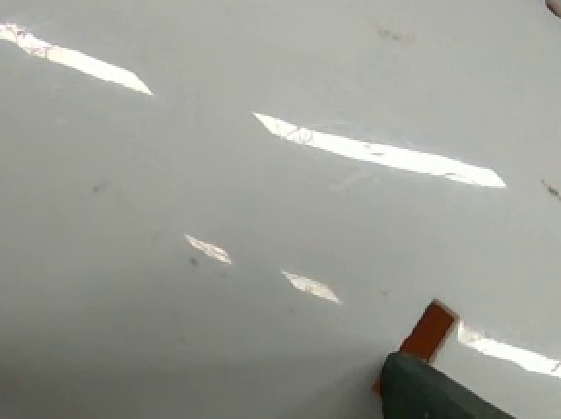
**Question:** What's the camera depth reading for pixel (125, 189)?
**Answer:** Approximately 135 millimetres.

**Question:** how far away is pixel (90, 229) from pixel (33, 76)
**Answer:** Approximately 29 millimetres.

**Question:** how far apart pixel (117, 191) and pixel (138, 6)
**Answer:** Approximately 34 millimetres.

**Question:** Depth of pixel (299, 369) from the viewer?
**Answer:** Approximately 142 millimetres.

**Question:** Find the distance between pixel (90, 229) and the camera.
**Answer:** Approximately 134 millimetres.

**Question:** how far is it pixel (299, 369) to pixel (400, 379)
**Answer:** Approximately 19 millimetres.

